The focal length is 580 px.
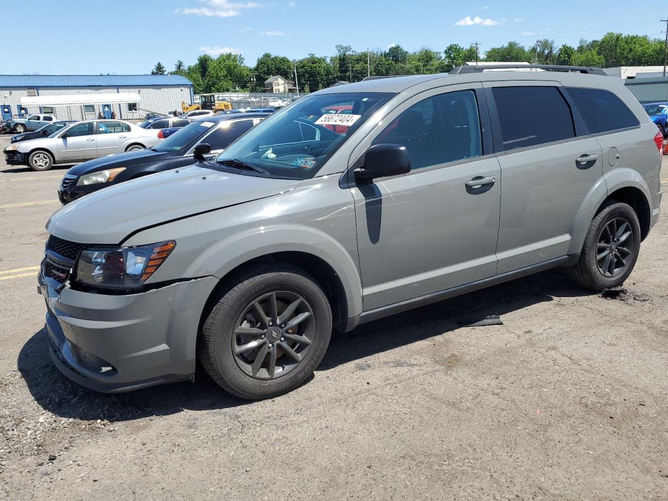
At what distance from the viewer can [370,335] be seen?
14.6 feet

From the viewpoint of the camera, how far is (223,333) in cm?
322

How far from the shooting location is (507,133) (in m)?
4.28

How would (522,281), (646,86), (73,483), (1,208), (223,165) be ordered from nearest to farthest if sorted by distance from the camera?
(73,483)
(223,165)
(522,281)
(1,208)
(646,86)

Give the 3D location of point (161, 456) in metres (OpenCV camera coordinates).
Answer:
(-0.88, 1.05, 2.98)

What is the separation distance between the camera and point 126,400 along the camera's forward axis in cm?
354

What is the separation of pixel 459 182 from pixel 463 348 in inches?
46.9

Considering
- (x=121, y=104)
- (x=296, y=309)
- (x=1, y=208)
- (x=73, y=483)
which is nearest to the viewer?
(x=73, y=483)

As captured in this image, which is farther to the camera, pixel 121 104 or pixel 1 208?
pixel 121 104

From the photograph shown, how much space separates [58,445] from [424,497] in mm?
1934

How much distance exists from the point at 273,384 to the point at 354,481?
91 cm

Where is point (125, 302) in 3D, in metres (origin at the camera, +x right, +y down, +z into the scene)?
(-1.08, 0.27, 3.03)

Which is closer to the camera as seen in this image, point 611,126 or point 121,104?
point 611,126

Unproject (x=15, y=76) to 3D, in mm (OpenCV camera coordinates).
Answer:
(-36955, -20196, 67899)

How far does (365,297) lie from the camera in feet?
12.2

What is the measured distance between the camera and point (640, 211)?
5.20 m

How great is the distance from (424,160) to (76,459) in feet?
8.91

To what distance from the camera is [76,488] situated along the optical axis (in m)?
2.75

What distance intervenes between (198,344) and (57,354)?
3.11ft

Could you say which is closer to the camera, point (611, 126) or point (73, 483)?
point (73, 483)

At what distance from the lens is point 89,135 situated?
769 inches

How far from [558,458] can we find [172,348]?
6.77ft

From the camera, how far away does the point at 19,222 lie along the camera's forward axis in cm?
961
